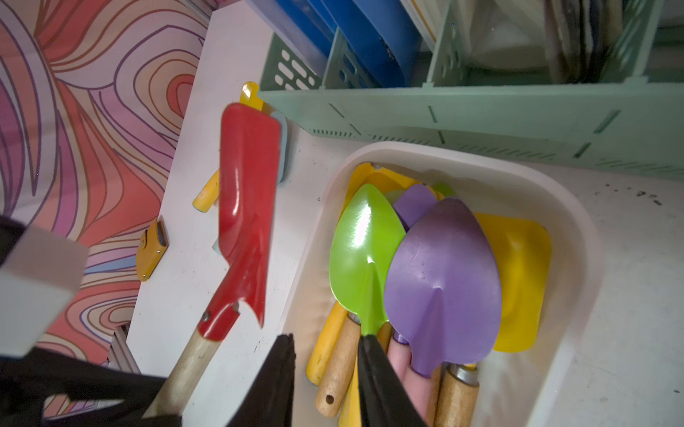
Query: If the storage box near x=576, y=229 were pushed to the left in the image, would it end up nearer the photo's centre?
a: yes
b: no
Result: a
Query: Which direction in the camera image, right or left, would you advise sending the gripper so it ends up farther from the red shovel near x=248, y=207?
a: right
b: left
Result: a
